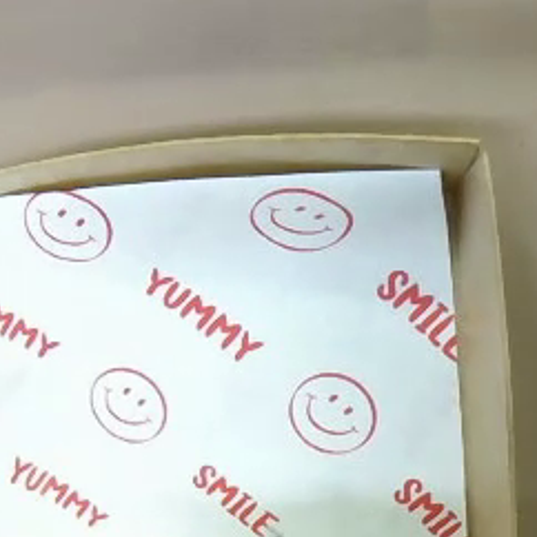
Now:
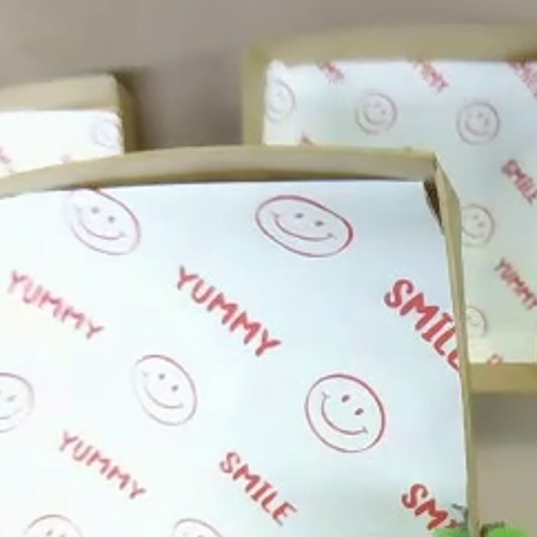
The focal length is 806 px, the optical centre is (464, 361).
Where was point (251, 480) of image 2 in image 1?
moved
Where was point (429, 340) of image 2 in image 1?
moved
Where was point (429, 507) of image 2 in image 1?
moved
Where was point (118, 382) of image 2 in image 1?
moved
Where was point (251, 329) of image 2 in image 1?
moved
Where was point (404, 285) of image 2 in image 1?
moved
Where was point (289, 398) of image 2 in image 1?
moved
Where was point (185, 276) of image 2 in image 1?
moved
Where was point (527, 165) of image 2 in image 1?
out of view
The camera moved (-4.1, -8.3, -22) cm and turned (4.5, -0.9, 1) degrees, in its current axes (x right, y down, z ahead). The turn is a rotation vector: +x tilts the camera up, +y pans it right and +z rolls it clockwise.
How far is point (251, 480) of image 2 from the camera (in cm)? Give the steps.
Same point in image 1: it moved, so can't triangulate
Estimated depth: about 15.5 cm
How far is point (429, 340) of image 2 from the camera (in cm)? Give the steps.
Same point in image 1: it moved, so can't triangulate
Estimated depth: about 13.7 cm
